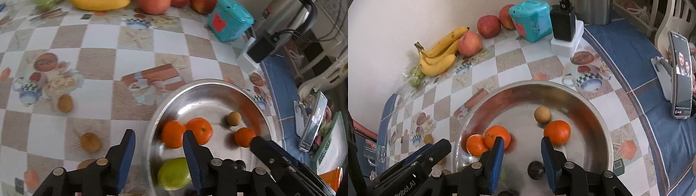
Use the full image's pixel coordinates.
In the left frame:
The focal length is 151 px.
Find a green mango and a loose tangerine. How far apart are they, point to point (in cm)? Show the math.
Green mango: at (173, 173), depth ≈ 15.7 cm
Loose tangerine: at (173, 133), depth ≈ 17.9 cm
Offset in the image plane ≈ 4.3 cm
Depth offset = 17.9 - 15.7 = 2.2 cm
Total distance = √(offset in the image plane² + depth offset²) = √(4.3² + 2.2²) = 4.8 cm
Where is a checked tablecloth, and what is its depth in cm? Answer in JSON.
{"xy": [95, 60], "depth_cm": 23.1}
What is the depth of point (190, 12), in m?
0.352
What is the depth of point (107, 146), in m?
0.184
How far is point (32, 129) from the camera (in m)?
0.163
